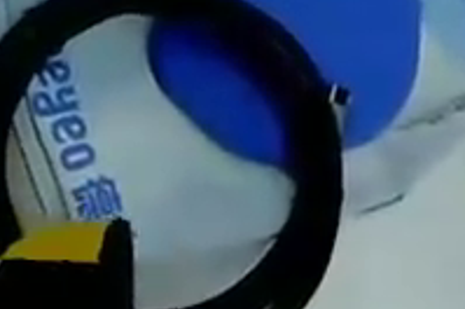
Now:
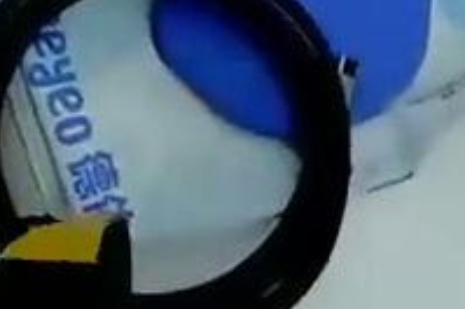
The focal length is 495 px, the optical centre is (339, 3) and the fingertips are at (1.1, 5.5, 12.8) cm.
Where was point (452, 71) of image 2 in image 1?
[440, 97]
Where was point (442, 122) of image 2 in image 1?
[432, 147]
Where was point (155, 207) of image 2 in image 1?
[156, 229]
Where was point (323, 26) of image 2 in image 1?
[315, 57]
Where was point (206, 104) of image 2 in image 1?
[204, 131]
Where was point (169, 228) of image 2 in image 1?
[169, 250]
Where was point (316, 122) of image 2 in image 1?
[309, 148]
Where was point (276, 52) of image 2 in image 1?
[271, 83]
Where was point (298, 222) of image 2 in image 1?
[292, 245]
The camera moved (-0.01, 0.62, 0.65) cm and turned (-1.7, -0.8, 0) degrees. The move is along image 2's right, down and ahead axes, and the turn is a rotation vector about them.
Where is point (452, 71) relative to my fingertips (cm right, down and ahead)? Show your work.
Same point in image 1: (440, 97)
Lens distortion: too large to triangulate
Depth ≈ 19.7 cm
Right of the camera = (x - centre x) × depth / focal length = (452 - 339) × 19.7 / 495 = 4.5 cm
Down from the camera = (y - centre y) × depth / focal length = (71 - 3) × 19.7 / 495 = 2.7 cm
From the fingertips = (right, down, depth) - fingertips = (4.5, 2.7, 19.7) - (1.1, 5.5, 12.8) = (3.4, -2.8, 6.9) cm
Is that point where the fingertips would close? no
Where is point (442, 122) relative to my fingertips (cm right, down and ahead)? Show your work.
Same point in image 1: (432, 147)
Lens distortion: too large to triangulate
Depth ≈ 18.5 cm
Right of the camera ≈ 4.0 cm
Down from the camera ≈ 4.6 cm
From the fingertips = (right, down, depth) - fingertips = (4.0, 4.6, 18.5) - (1.1, 5.5, 12.8) = (2.9, -0.9, 5.7) cm
Is that point where the fingertips would close? no
